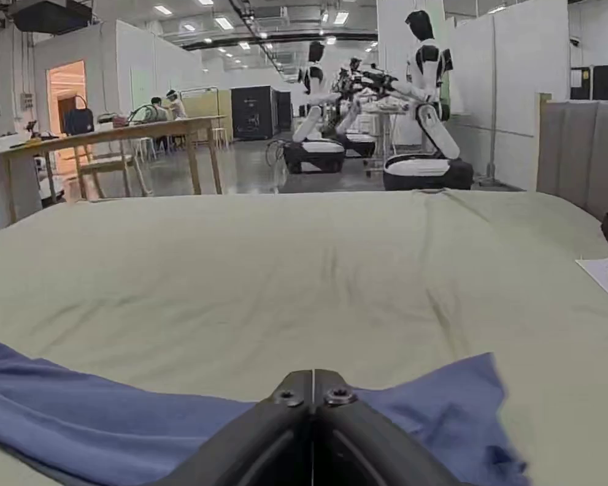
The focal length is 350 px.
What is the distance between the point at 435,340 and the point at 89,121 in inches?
113.58

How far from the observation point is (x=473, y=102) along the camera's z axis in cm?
322.8

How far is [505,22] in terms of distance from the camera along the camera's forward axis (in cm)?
242.9

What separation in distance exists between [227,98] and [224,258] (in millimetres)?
7875

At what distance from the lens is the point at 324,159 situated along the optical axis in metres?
3.841

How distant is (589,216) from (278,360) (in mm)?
943

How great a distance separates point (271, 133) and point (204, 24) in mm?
3560

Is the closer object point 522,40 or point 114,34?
point 522,40

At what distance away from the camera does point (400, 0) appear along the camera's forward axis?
4822 millimetres

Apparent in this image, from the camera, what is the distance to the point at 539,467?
0.708 ft

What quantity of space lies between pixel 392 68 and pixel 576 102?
516.0 centimetres

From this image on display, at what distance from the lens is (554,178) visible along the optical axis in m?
0.978

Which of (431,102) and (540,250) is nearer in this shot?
(540,250)

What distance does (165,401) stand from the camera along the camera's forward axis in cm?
31.1

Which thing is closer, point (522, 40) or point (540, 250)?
point (540, 250)

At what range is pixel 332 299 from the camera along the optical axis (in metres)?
0.519

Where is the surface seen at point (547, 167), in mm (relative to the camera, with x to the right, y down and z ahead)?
(859, -259, 1013)

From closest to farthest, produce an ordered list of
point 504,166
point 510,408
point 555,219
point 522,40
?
point 510,408 < point 555,219 < point 522,40 < point 504,166

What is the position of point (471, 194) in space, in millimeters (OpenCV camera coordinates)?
(571, -162, 1090)

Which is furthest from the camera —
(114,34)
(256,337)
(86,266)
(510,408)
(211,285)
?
(114,34)

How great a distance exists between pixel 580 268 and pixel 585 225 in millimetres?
285

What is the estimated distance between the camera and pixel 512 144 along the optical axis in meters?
2.751

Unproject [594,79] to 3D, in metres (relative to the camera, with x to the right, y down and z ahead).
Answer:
(3.514, -1.940, 2.917)
